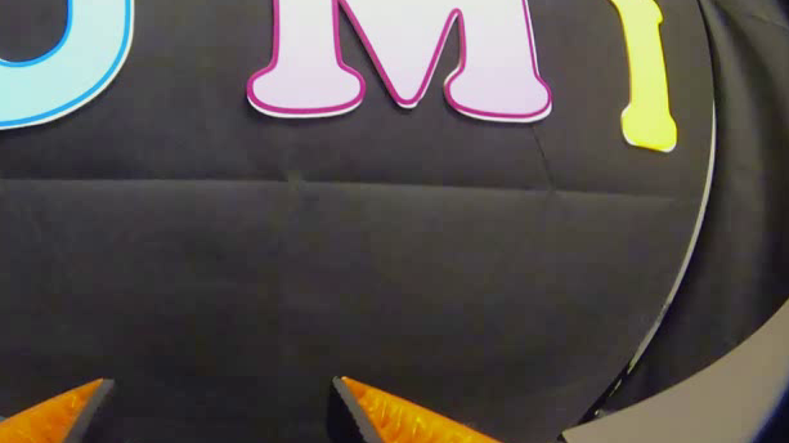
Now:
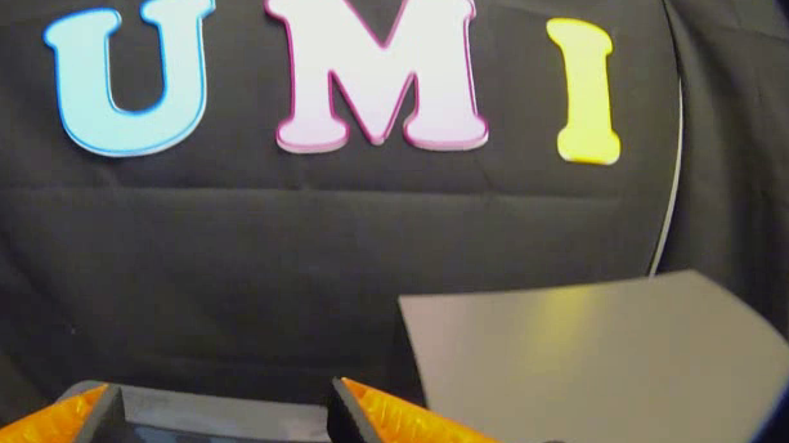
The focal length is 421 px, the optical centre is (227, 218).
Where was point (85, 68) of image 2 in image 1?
out of view
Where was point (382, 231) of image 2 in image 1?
[408, 244]
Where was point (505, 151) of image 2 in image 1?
[565, 131]
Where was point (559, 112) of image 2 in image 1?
[622, 85]
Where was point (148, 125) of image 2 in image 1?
[43, 79]
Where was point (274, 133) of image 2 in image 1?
[245, 88]
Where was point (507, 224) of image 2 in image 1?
[564, 231]
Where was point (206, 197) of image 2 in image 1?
[131, 195]
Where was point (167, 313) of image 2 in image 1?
[86, 365]
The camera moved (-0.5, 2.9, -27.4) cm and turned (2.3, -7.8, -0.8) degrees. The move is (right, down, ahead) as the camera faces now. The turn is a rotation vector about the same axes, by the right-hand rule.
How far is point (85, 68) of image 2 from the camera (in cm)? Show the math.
Same point in image 1: out of view, so can't triangulate
Estimated depth ~ 70.6 cm
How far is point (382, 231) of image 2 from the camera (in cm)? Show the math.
Same point in image 1: (408, 244)
Lens distortion: too large to triangulate
Estimated depth ~ 67.9 cm
